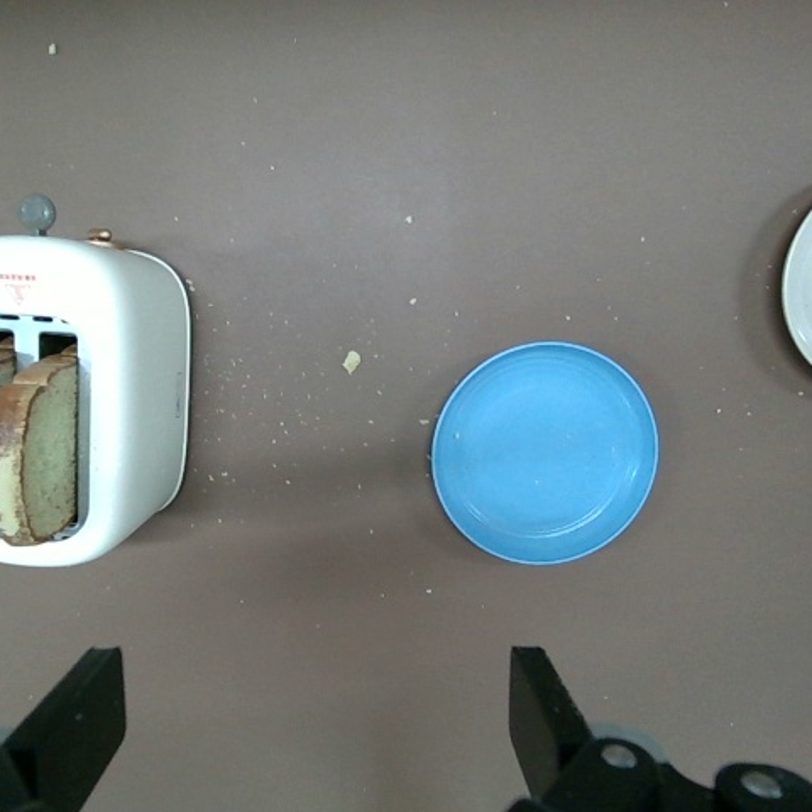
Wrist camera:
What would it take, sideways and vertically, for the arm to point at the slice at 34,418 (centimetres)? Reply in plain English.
Correction is 17.4 cm to the left and 4.1 cm up.
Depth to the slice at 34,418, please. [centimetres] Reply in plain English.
It's 36.8 cm away.
